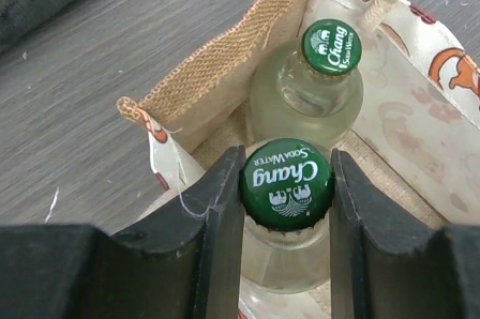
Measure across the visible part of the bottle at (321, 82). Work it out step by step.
Real size ≈ 6.1 cm
Endpoints: (252, 76), (362, 87)
Size in pixels = sqrt((362 - 252)^2 + (87 - 76)^2) = 111 px
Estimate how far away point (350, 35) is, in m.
0.185
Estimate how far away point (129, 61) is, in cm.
34.1
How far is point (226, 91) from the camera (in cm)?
23.7
